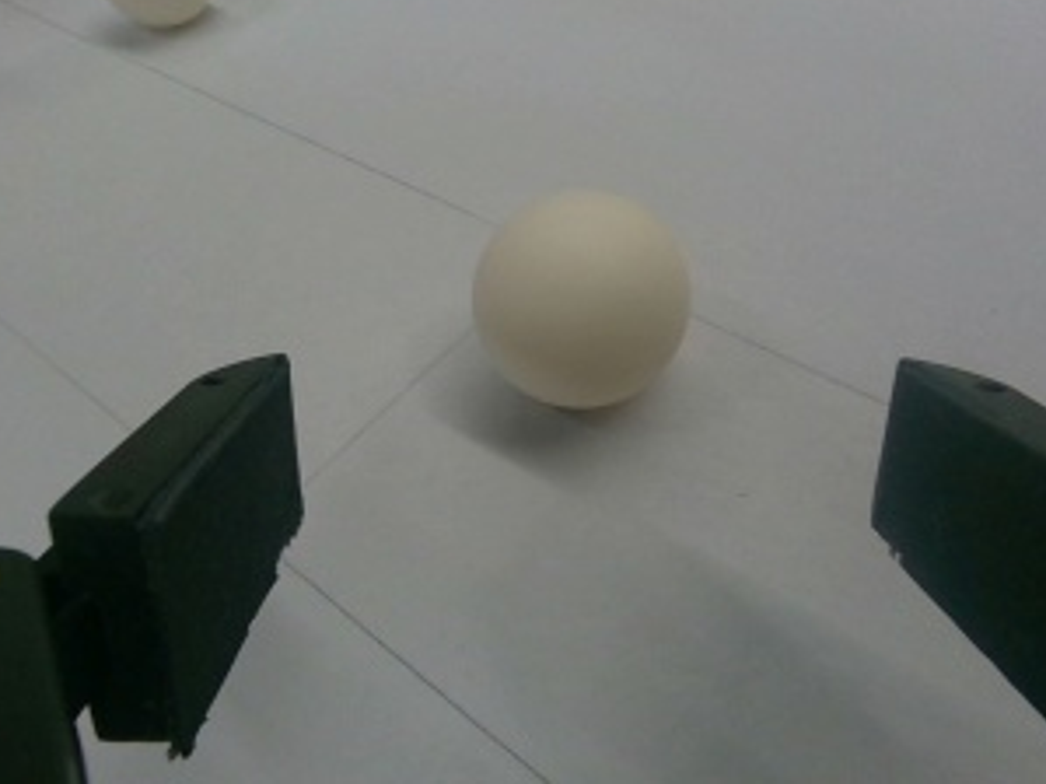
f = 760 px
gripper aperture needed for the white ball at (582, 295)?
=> roughly 1.5 inches
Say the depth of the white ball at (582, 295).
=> roughly 4.8 inches
